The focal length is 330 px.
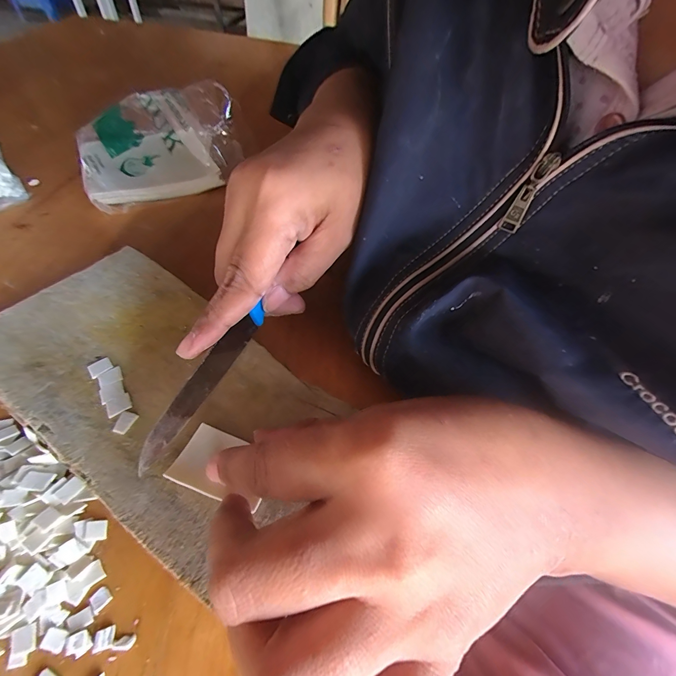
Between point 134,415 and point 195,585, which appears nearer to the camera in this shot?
point 195,585

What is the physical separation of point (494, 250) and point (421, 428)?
11.7 centimetres

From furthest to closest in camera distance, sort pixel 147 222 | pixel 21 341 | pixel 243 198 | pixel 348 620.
pixel 147 222, pixel 21 341, pixel 243 198, pixel 348 620

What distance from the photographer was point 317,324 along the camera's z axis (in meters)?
0.203

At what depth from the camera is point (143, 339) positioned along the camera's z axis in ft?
0.604

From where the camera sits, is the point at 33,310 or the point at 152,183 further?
the point at 152,183

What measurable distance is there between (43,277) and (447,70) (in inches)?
10.66

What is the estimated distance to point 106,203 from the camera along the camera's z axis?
263mm

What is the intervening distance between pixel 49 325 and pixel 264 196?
14.3cm

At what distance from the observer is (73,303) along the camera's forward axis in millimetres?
192

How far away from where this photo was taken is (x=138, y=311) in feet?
0.636

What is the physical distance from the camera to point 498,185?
16.6cm

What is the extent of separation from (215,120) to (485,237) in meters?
0.223

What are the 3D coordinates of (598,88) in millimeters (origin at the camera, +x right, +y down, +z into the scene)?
(106, -101, 135)

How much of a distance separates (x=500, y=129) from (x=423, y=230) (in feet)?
0.182

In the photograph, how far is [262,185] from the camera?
142 mm

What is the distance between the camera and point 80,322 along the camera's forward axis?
0.608 feet

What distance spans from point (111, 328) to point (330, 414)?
0.433ft

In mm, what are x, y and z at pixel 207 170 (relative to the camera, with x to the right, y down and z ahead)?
(-110, -141, 280)

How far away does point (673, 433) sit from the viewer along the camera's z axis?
4.29 inches

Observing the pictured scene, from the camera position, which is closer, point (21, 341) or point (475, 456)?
point (475, 456)

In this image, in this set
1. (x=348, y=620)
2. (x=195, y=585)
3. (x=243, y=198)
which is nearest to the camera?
(x=348, y=620)

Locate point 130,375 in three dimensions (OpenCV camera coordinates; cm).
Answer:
(-10.7, 2.0, 17.1)
